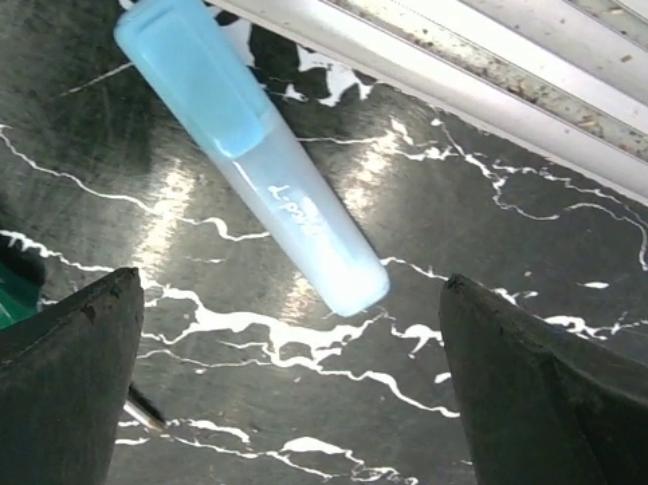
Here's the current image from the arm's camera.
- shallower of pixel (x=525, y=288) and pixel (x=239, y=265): pixel (x=239, y=265)
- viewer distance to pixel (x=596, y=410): 0.08 m
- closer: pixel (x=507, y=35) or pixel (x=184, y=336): pixel (x=507, y=35)
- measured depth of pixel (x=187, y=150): 0.17 m
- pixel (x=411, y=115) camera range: 0.18 m
